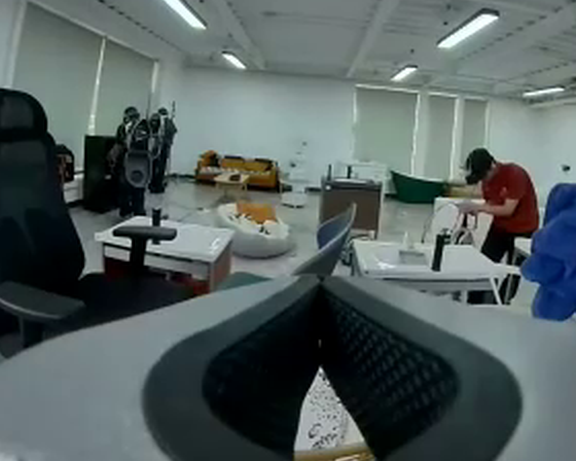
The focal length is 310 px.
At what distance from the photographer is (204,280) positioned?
58.50 inches

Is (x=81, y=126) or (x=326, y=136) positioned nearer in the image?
(x=81, y=126)

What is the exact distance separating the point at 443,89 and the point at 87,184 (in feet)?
19.110

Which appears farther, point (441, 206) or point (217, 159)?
point (217, 159)

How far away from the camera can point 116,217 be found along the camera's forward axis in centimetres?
385.9

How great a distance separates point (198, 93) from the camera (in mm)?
5087

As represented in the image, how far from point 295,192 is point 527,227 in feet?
13.055

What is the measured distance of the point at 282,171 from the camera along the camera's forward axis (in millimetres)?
5360

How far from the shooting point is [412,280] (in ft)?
4.507

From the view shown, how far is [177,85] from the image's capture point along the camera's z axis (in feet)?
16.713

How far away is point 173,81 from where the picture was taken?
5.042m

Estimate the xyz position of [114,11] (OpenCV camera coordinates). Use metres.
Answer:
(-2.630, -2.952, 3.440)

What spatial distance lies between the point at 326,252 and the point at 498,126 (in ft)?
18.279

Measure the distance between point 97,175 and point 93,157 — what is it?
254 millimetres

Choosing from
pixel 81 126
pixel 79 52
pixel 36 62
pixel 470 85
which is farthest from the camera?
pixel 470 85

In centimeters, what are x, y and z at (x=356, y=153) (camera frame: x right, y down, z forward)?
(118.7, -129.0, 515.3)

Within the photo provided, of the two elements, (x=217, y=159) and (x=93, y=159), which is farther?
(x=217, y=159)

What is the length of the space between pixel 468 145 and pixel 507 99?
118.0 cm

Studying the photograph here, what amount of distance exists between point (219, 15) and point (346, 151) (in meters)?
3.017

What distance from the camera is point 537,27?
7.769ft

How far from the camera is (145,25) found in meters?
4.030

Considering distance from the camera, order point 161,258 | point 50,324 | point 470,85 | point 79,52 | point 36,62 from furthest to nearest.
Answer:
1. point 470,85
2. point 79,52
3. point 36,62
4. point 161,258
5. point 50,324

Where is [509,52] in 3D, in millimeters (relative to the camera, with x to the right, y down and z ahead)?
(3253, -2378, 3356)
